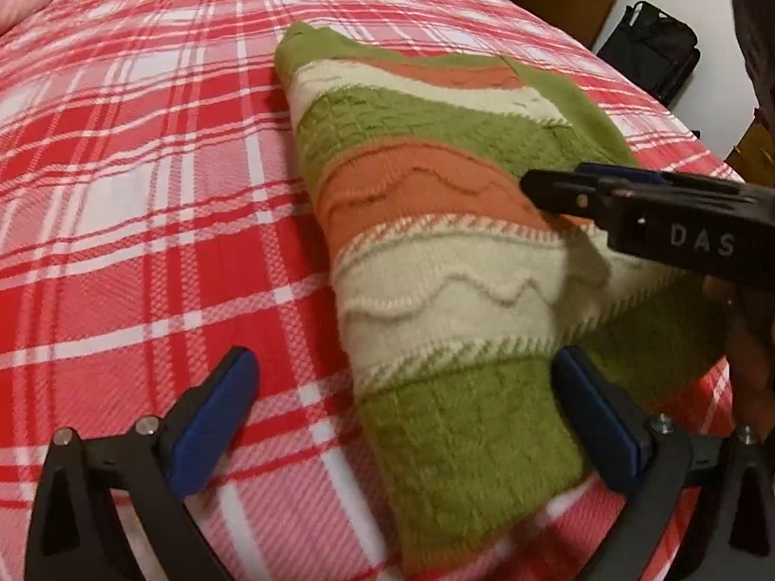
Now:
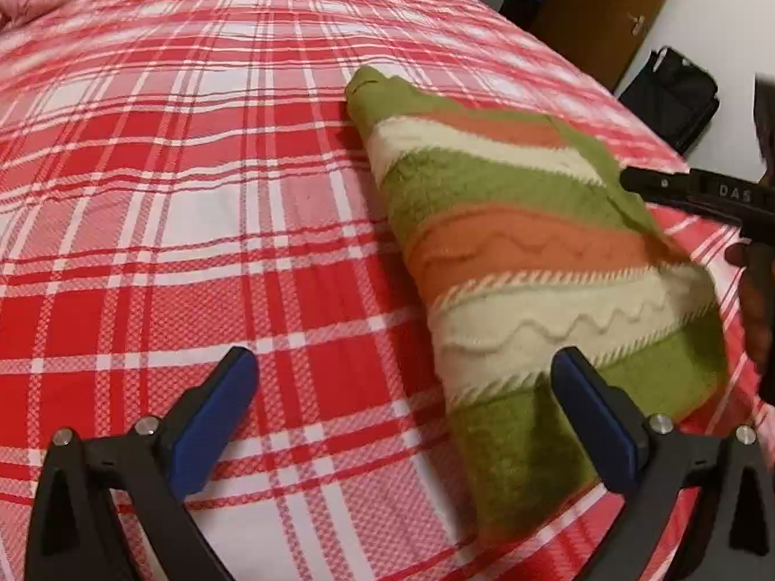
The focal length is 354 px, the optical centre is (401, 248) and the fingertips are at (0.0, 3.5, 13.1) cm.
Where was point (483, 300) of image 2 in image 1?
[395, 249]
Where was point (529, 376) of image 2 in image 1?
[463, 350]
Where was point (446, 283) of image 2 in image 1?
[350, 231]
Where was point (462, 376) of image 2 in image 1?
[369, 351]
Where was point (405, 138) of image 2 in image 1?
[324, 79]
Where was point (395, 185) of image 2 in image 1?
[308, 130]
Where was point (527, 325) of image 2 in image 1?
[457, 280]
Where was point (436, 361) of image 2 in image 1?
[340, 332]
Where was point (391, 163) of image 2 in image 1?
[306, 108]
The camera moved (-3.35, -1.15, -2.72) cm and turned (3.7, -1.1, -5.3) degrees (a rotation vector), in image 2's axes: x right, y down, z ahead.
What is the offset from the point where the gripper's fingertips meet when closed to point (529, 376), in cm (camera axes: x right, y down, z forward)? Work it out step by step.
Same point in image 1: (463, 350)
Lens distortion: too large to triangulate
Estimated depth: about 11.4 cm
Right of the camera: about 4.6 cm
Down from the camera: about 4.5 cm
Offset = (right, down, depth) - fingertips = (4.6, 4.5, 11.4) - (0.0, 3.5, 13.1) = (4.6, 1.0, -1.7) cm
Would the fingertips close on that exact spot? maybe
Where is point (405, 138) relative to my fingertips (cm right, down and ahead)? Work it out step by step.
Same point in image 1: (324, 79)
Lens distortion: too large to triangulate
Estimated depth: about 19.3 cm
Right of the camera: about 0.3 cm
Down from the camera: about -6.2 cm
Offset = (right, down, depth) - fingertips = (0.3, -6.2, 19.3) - (0.0, 3.5, 13.1) = (0.3, -9.7, 6.2) cm
Would the fingertips close on that exact spot? no
